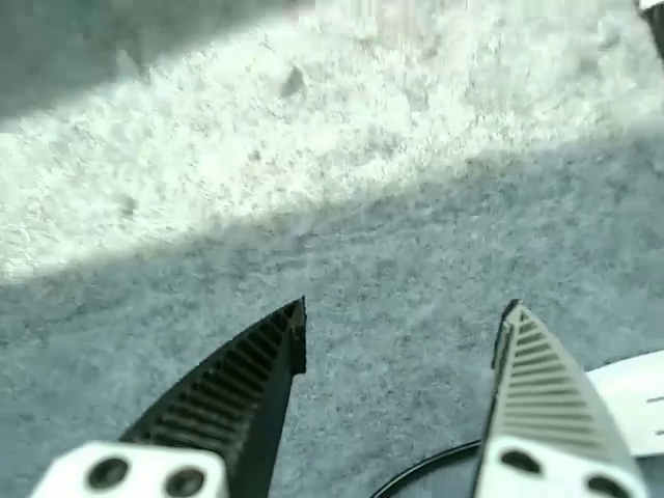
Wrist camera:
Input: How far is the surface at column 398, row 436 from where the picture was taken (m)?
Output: approximately 0.194 meters
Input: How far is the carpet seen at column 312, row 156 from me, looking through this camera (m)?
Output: approximately 0.185 meters
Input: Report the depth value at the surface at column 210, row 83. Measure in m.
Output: approximately 0.187 meters
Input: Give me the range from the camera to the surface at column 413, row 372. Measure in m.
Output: approximately 0.189 meters
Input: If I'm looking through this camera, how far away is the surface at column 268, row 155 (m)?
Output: approximately 0.187 meters
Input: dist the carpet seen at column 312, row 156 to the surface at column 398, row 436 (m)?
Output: approximately 0.120 meters
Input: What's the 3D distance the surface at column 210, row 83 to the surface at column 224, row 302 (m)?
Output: approximately 0.089 meters
